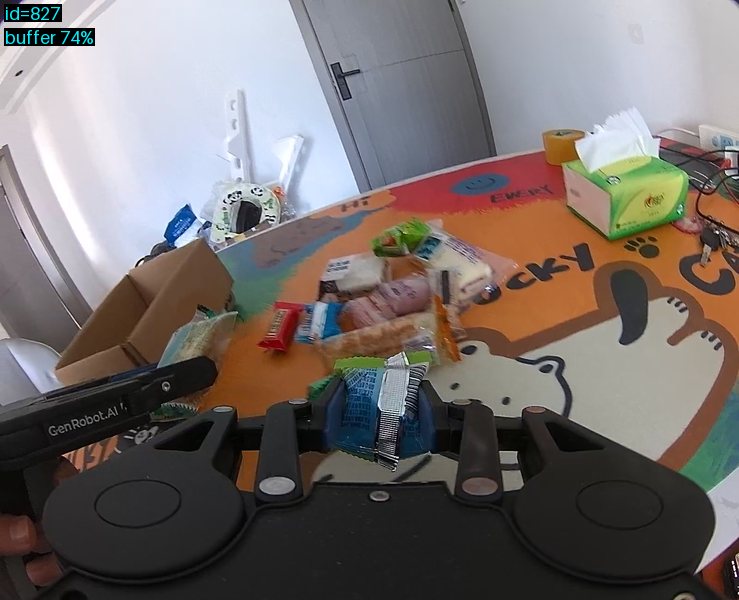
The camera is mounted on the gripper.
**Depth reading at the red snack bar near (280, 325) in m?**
0.320 m

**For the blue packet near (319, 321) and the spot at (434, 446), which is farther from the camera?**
the blue packet near (319, 321)

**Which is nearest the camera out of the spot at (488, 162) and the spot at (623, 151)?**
the spot at (623, 151)

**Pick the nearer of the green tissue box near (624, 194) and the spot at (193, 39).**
the green tissue box near (624, 194)

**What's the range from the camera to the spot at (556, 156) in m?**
0.481 m

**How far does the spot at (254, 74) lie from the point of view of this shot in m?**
1.507 m

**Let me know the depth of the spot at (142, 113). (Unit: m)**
1.501 m

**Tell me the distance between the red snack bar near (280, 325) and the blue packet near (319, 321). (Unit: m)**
0.053 m

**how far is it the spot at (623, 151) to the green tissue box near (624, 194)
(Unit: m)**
0.069 m

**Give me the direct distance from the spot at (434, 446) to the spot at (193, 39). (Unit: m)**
2.253 m

